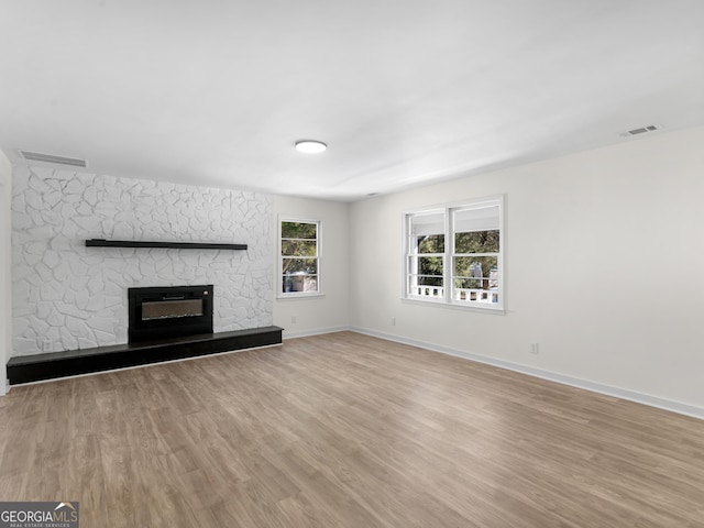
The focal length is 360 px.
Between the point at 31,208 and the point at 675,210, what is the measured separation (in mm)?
7259

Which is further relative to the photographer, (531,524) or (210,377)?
(210,377)

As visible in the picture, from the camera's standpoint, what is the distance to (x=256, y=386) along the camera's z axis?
4.05 metres

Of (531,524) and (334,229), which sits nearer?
(531,524)

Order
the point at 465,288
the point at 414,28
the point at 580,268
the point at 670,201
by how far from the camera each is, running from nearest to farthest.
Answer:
the point at 414,28 → the point at 670,201 → the point at 580,268 → the point at 465,288

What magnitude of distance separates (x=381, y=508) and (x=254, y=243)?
506 centimetres

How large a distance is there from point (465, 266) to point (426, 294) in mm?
972

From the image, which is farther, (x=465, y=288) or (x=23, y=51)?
(x=465, y=288)

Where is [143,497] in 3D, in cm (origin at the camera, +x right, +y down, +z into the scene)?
(-122, 137, 210)

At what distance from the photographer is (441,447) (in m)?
2.69

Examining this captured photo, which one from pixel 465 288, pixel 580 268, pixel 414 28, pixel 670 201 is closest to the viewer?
pixel 414 28

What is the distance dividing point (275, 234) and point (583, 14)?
5.50 meters

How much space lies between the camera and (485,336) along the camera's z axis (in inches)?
196

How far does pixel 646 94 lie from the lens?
8.55ft

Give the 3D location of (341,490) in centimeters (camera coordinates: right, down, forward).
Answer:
(-6, 138, 218)

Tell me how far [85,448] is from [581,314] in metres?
4.84

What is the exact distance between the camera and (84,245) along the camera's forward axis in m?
4.90

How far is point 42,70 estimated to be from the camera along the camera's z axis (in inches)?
89.5

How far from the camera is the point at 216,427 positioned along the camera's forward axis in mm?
3029

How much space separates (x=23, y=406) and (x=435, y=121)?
15.5 feet

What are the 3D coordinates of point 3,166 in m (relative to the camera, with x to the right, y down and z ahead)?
(-3.81, -1.07, 3.93)

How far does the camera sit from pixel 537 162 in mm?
4418

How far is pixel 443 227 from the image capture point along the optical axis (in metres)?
5.68
